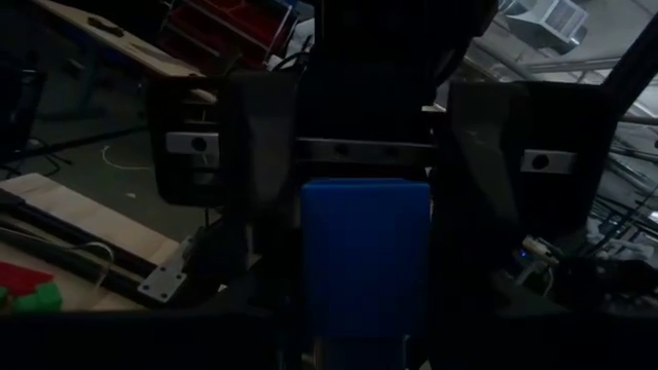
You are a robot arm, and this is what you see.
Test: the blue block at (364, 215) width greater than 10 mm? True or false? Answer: true
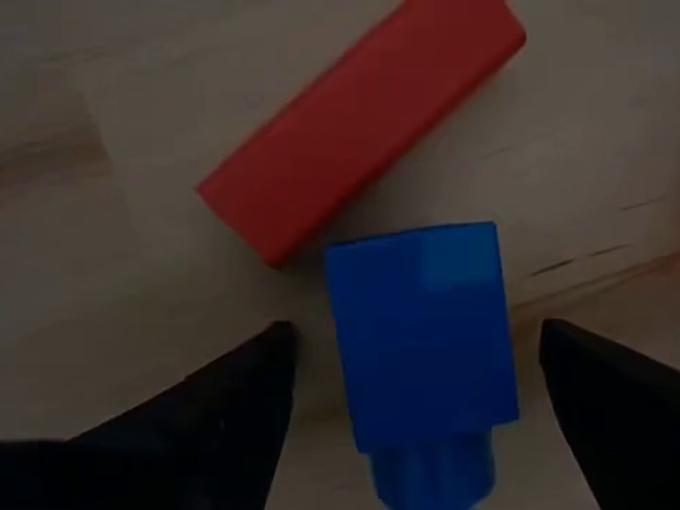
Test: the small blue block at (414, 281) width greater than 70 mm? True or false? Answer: false
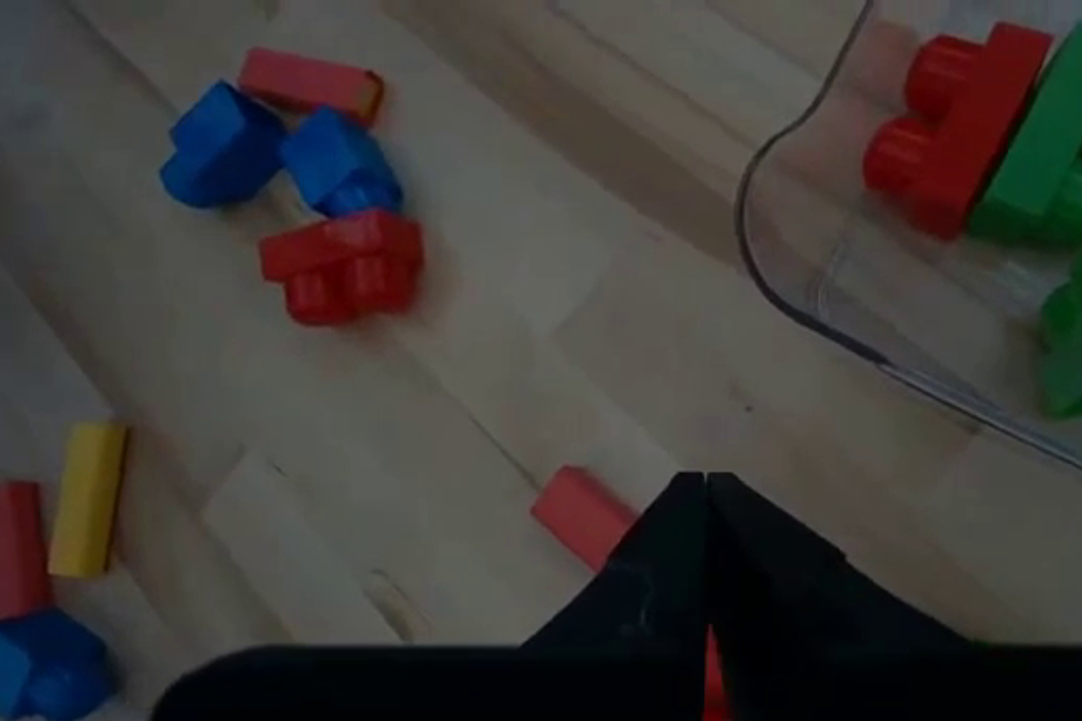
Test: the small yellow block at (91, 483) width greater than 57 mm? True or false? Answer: false
